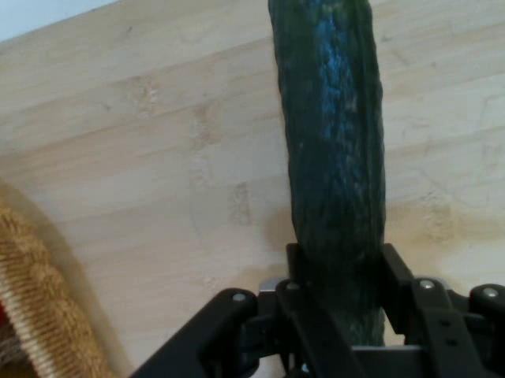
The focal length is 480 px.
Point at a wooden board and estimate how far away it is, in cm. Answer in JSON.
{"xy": [143, 150], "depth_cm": 28.3}
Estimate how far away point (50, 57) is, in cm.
30.0
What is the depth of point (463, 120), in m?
0.238
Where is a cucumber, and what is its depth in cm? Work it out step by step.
Location: (330, 88)
Edge pixels: (289, 176), (384, 166)
Size in pixels = √((384 − 289)² + (176 − 166)²) = 96 px
Real size ≈ 3.1 cm
Distance = focal length × real size / size in pixels = 480 × 3.1 / 96 = 15.5 cm
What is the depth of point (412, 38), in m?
0.245
